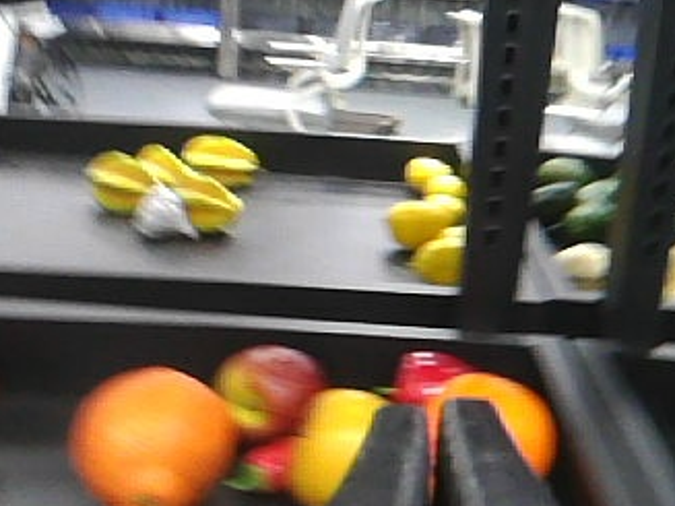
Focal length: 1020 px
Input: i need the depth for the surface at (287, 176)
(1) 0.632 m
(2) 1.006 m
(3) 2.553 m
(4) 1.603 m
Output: (4) 1.603 m
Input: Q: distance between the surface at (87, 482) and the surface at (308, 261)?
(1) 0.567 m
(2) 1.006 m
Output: (1) 0.567 m
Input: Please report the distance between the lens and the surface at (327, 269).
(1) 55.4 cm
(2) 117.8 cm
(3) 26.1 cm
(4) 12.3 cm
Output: (2) 117.8 cm
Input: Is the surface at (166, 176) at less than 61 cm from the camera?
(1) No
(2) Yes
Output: (1) No
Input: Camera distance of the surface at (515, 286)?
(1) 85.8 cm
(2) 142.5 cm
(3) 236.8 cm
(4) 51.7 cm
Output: (1) 85.8 cm
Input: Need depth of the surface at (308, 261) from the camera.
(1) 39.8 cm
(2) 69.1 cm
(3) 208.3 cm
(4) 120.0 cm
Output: (4) 120.0 cm
